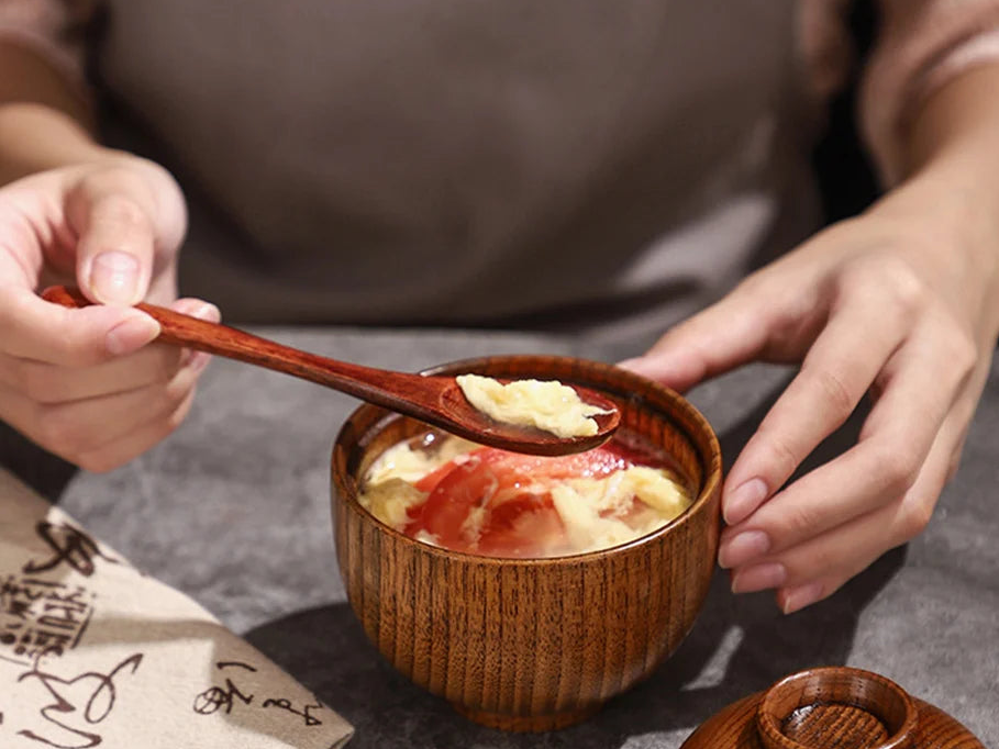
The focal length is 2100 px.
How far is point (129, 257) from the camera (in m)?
0.67
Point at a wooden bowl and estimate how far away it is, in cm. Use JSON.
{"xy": [533, 603], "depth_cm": 59.2}
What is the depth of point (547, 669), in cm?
60.9
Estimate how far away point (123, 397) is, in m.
0.70
